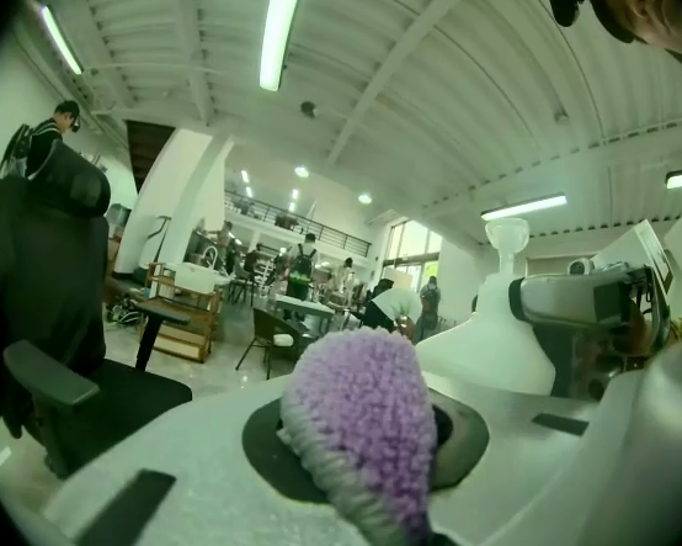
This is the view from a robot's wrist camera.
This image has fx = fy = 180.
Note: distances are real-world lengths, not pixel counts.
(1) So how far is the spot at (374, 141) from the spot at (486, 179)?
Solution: ~162.3 centimeters.
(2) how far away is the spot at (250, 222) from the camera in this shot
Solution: ~534.5 centimeters.
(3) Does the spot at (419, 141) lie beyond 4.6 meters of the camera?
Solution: Nope.
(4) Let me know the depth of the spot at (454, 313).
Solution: ~418.4 centimeters.
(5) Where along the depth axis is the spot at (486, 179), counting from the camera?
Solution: ~197.6 centimeters.
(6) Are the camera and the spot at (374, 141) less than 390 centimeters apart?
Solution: Yep.
